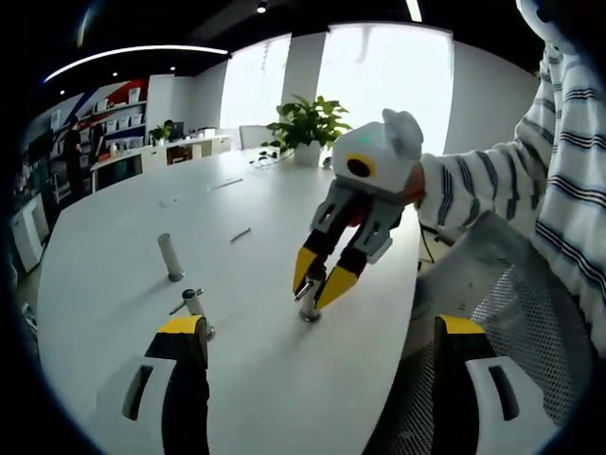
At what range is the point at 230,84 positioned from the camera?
3.061 m

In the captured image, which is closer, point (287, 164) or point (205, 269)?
point (205, 269)

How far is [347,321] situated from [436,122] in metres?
2.494

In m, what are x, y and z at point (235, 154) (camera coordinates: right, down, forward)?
(-0.492, -0.464, 1.083)

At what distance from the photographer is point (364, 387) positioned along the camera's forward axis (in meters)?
0.142

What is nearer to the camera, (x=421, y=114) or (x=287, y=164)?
(x=287, y=164)

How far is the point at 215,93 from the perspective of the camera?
3275 mm

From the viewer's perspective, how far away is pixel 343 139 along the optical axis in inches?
6.26

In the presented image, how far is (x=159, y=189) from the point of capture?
0.513 m

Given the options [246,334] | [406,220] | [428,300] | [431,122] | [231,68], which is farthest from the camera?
[231,68]

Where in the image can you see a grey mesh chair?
(511, 285)

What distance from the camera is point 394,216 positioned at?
0.186m

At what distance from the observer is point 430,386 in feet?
0.448

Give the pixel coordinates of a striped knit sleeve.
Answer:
(540, 134)

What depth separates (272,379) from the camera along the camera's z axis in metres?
0.142

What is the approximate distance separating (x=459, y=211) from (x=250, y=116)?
3.866 m

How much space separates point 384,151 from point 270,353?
0.210m

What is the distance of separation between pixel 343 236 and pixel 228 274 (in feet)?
0.723

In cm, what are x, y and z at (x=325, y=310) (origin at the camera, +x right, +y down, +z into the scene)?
(1.0, 9.3, 22.4)
